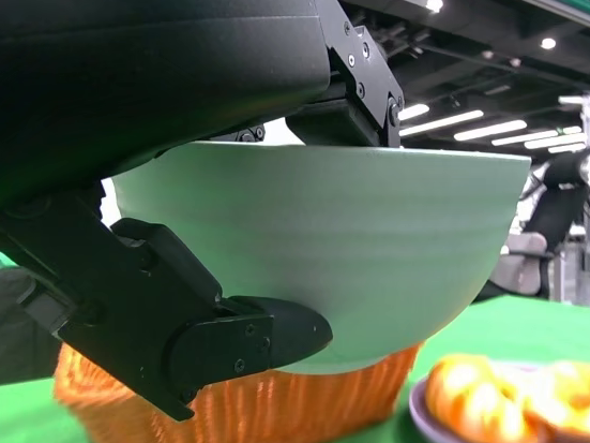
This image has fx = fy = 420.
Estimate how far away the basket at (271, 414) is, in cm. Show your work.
Real size ≈ 24.2 cm
Edge pixels: (66, 406), (394, 407)
Size in pixels = √((394 - 66)² + (407 - 406)²) = 328 px
Depth = focal length · real size / size in pixels = 420 · 24.2 / 328 = 31.0 cm
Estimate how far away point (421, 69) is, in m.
5.17
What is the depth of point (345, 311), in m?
0.11
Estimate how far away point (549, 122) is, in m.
5.58
